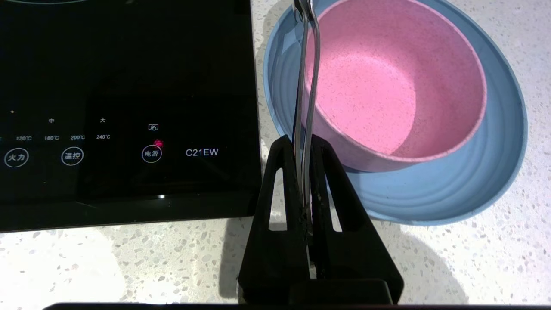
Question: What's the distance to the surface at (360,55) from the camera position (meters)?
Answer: Looks like 0.227 m.

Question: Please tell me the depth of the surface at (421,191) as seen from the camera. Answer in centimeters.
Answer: I'd say 19.9 cm.

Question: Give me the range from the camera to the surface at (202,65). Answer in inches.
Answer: Maybe 8.4 in.

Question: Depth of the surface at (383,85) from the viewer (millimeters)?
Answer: That's 224 mm.

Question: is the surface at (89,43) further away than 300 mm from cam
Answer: No

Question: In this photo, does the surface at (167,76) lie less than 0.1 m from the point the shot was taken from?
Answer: No

